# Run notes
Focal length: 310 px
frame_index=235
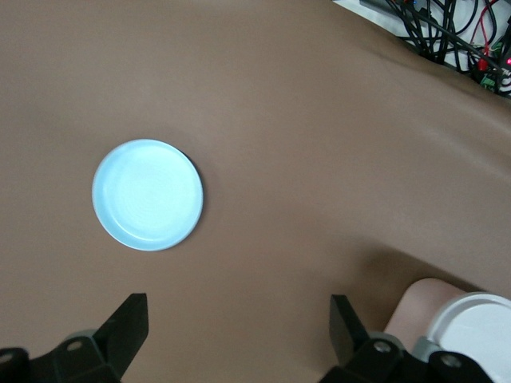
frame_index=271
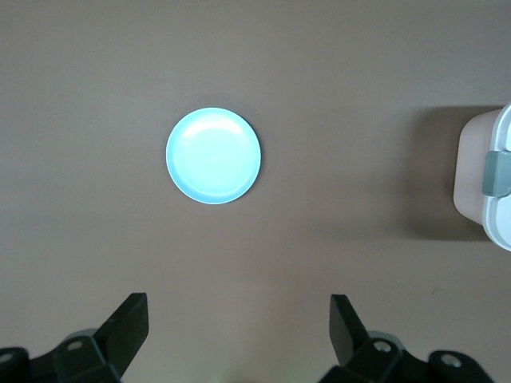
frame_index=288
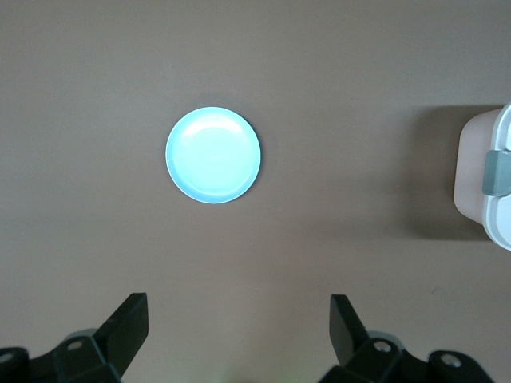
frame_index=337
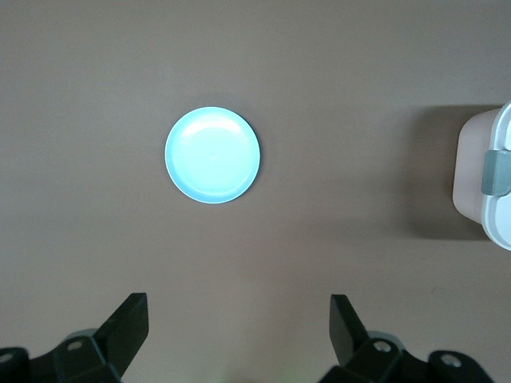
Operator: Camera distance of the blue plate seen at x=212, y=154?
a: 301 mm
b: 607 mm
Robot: b: 607 mm
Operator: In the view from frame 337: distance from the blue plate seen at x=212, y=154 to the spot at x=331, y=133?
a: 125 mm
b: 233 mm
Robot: b: 233 mm
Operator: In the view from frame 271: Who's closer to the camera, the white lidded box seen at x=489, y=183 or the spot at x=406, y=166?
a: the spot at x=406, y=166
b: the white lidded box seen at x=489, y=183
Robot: b: the white lidded box seen at x=489, y=183
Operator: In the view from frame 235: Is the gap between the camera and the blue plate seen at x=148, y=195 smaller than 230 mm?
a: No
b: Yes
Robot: a: No
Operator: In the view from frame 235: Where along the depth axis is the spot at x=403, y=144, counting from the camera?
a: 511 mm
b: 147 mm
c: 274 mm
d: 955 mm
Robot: a: 511 mm
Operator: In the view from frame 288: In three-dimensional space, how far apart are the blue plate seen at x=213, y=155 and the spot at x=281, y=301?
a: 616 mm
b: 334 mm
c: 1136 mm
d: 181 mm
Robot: b: 334 mm
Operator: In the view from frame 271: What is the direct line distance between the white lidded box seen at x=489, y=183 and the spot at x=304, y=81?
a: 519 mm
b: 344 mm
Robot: b: 344 mm
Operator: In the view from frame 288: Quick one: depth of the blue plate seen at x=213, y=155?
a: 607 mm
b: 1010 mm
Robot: a: 607 mm
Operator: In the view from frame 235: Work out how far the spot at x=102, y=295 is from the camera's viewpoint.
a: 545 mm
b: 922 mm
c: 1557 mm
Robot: a: 545 mm
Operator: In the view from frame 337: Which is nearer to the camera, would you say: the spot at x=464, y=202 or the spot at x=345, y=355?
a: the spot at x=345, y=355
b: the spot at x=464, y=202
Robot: a: the spot at x=345, y=355
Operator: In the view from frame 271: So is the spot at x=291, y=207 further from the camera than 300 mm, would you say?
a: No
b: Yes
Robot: b: Yes
